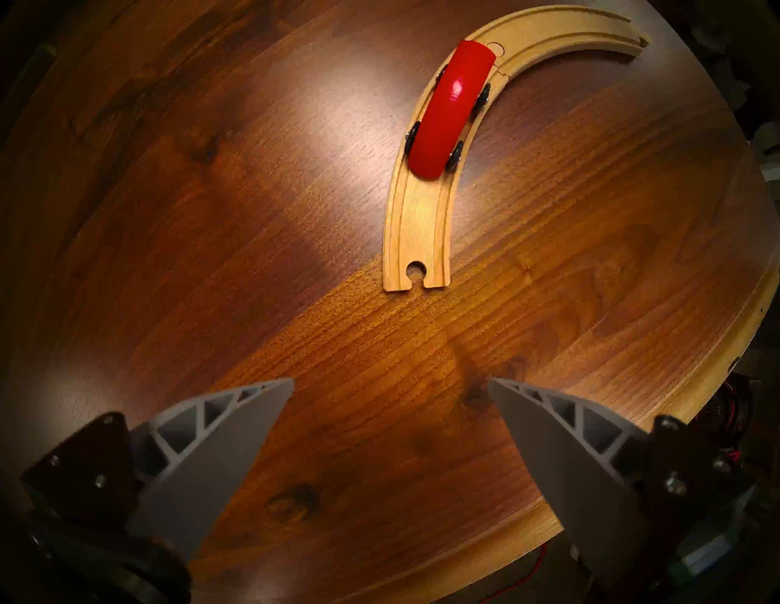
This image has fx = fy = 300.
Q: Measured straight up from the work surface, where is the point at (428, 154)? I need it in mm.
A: About 24 millimetres
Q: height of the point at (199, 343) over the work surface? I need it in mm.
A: About 0 millimetres
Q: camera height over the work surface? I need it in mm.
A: About 188 millimetres
